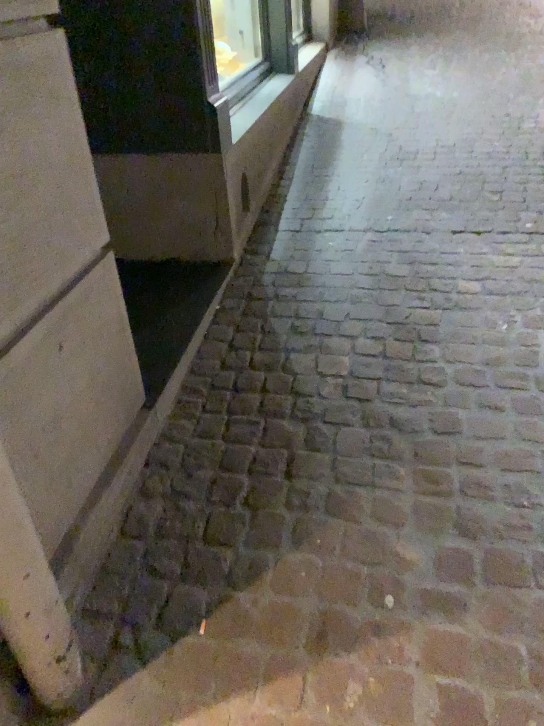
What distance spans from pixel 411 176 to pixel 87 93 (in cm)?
176

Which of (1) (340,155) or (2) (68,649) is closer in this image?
(2) (68,649)

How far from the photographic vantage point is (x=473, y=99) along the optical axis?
14.4 feet

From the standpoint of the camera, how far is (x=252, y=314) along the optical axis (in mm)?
2295

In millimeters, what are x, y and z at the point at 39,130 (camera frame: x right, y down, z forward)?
(-442, -429, 1149)

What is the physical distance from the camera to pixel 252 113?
3.27 meters

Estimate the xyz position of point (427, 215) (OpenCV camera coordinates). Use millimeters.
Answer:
(752, -668, 2877)

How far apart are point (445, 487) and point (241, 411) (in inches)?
25.0

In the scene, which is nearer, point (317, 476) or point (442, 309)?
point (317, 476)

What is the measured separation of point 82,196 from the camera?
1331 millimetres

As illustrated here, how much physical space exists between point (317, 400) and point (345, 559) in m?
0.56

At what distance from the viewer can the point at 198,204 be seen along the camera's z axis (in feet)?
8.06

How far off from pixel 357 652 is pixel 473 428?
2.46 ft

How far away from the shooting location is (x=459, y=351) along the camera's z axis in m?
2.00

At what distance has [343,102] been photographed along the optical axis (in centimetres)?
452

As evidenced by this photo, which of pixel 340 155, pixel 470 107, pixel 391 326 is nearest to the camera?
pixel 391 326

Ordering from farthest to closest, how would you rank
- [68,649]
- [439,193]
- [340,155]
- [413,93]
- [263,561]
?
[413,93]
[340,155]
[439,193]
[263,561]
[68,649]

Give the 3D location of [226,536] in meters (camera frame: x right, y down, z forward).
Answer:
(-0.11, 0.44, 1.47)

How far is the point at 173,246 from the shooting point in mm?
2574

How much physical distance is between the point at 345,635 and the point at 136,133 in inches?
77.3

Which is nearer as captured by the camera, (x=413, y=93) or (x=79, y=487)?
(x=79, y=487)

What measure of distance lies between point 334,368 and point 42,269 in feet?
3.45

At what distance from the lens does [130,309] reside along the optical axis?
2264 millimetres
